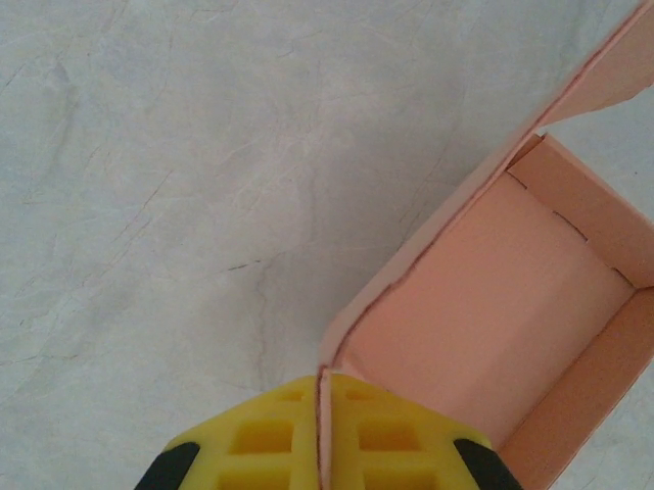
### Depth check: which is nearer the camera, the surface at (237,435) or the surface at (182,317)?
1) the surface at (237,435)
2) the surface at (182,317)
1

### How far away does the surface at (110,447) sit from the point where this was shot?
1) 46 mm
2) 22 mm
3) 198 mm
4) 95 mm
3

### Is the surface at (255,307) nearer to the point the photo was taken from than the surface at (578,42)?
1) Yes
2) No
1

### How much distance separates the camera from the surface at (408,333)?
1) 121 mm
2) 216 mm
2

